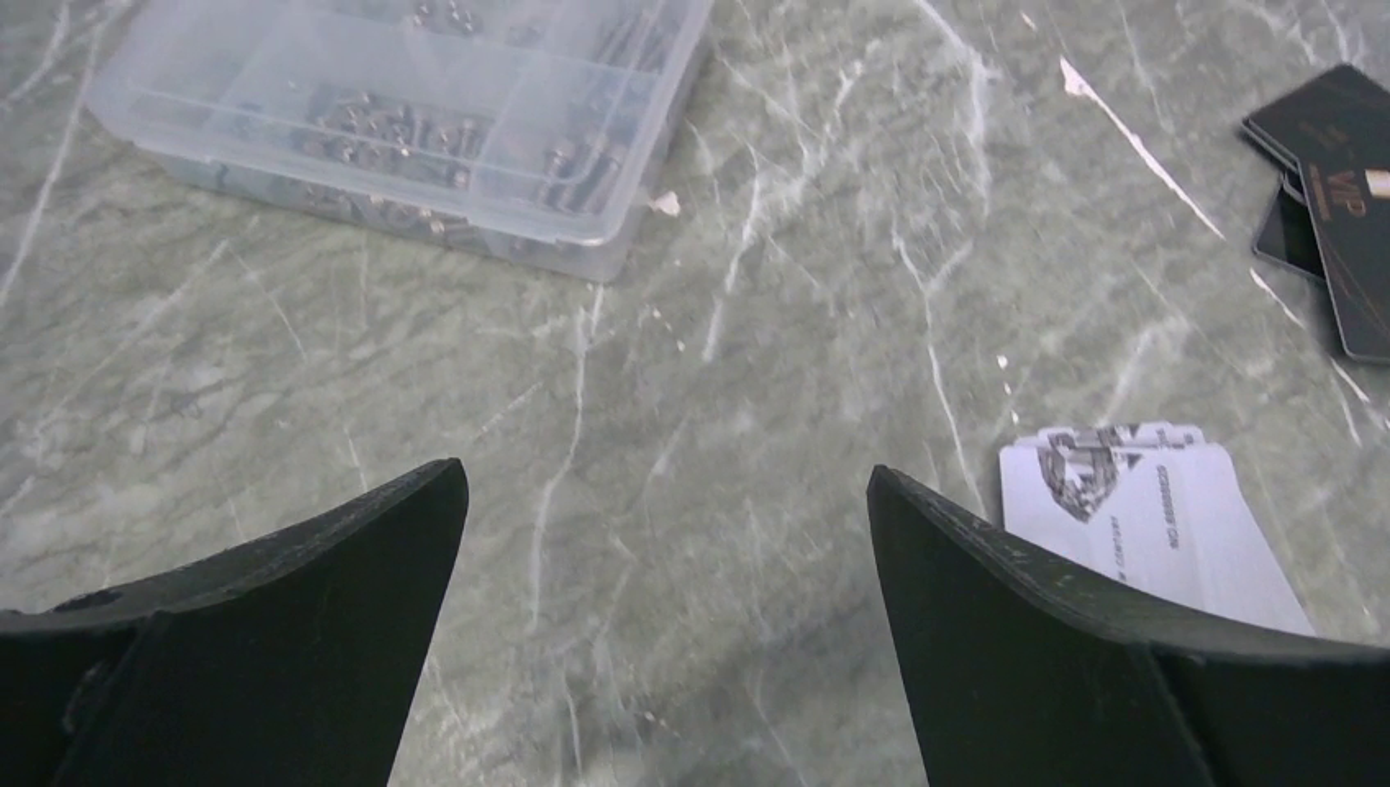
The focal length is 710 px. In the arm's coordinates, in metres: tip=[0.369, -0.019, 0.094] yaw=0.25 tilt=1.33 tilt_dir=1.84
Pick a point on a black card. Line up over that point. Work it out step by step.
Black card: at (1344, 184)
Where the gripper would land: (689, 564)
Gap right in the image ≈ 0.238 m
Gap up in the image ≈ 0.134 m
Image right, in the arm's axes = (cos(yaw), sin(yaw)) = (cos(0.25), sin(0.25)) = (0.969, 0.247)
Image up, in the arm's axes = (-sin(yaw), cos(yaw)) = (-0.247, 0.969)
Move = gap right × image right + gap up × image up = 0.238 × (0.969, 0.247) + 0.134 × (-0.247, 0.969) = (0.198, 0.189) m
Target = tip + move = (0.369, -0.019) + (0.198, 0.189) = (0.567, 0.170) m
Length of the move = √(0.198² + 0.189²) = 0.274 m
Already lined up (within 0.02 m)? 0.274 ≥ 0.02, so no
